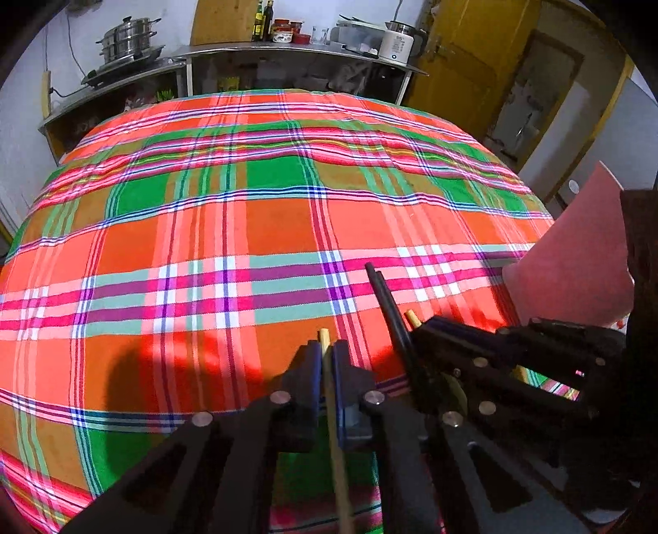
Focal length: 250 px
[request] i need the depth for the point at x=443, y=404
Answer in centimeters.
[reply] Roughly 11.7 cm.
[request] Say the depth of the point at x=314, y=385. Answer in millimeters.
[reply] Looks like 86 mm.
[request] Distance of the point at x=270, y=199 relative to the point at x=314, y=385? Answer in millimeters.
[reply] Roughly 128 mm.
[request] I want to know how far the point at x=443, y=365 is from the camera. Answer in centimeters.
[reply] The depth is 10.9 cm.
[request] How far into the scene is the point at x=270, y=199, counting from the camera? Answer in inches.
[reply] It's roughly 6.5 in from the lens.
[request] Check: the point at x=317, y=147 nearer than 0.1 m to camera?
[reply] Nope
